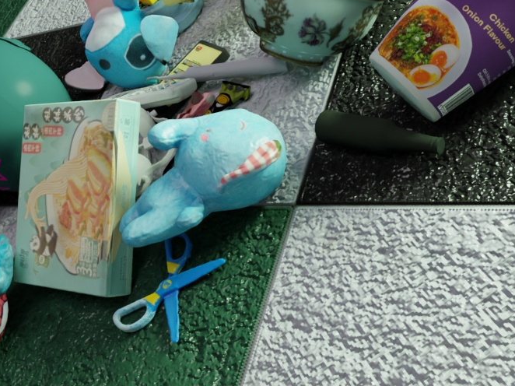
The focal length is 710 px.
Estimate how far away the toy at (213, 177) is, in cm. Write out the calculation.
Edge pixels: (119, 225), (287, 157)
Real size parallel to the image plane ≈ 17.3 cm
Size in the image = √((287 − 119)² + (225 − 157)²) = 181 px
Depth = focal length × real size ÷ size in the image = 710 × 17.3 ÷ 181 = 67.9 cm
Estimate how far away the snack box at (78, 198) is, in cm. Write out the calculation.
Edge pixels: (82, 101), (72, 292)
Real size parallel to the image plane ≈ 19.9 cm
Size in the image = √((82 − 72)² + (292 − 101)²) = 191 px
Depth = focal length × real size ÷ size in the image = 710 × 19.9 ÷ 191 = 74.0 cm
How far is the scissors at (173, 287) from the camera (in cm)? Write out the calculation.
Edge pixels: (186, 234), (123, 331)
Real size parallel to the image plane ≈ 11.0 cm
Size in the image = √((186 − 123)² + (331 − 234)²) = 116 px
Depth = focal length × real size ÷ size in the image = 710 × 11.0 ÷ 116 = 67.3 cm
